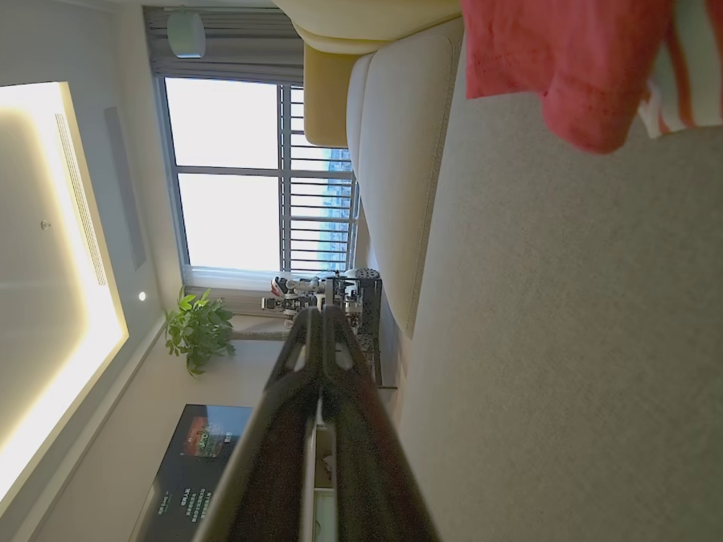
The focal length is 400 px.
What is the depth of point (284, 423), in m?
0.069
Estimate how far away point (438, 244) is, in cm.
39.5
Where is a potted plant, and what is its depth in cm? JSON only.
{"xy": [199, 329], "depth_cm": 391.1}
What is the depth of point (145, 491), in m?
2.816
